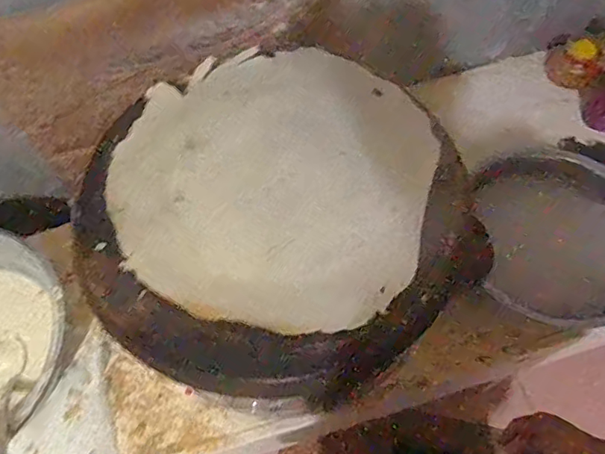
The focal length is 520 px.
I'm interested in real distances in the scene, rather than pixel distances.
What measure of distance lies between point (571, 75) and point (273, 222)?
32.35 inches

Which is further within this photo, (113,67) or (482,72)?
(482,72)

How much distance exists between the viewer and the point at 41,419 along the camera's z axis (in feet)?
2.941

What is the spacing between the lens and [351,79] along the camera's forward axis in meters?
0.802

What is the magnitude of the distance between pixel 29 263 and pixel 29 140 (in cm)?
25.3

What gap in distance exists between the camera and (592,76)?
1126 mm

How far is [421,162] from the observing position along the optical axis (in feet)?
2.482

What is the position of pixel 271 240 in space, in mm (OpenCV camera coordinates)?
(-42, 19, 707)

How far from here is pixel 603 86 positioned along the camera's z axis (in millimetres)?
1131

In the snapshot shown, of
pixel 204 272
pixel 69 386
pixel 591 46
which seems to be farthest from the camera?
pixel 591 46

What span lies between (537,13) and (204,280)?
957mm

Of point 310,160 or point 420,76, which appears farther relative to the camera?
point 420,76

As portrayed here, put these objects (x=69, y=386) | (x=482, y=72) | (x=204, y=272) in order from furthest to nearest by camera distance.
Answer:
(x=482, y=72), (x=69, y=386), (x=204, y=272)

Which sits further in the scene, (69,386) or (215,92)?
(69,386)

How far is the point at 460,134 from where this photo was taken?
1.282 metres

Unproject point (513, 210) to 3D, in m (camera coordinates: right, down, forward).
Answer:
(0.398, -0.030, 0.987)

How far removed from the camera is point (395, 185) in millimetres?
747

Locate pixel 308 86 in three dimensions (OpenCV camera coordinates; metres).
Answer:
(0.009, -0.215, 0.792)

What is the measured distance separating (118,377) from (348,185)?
53.2 cm

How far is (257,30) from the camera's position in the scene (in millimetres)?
936

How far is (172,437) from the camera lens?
85.3 centimetres

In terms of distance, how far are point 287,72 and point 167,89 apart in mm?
191

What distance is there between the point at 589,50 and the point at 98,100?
99.7 centimetres
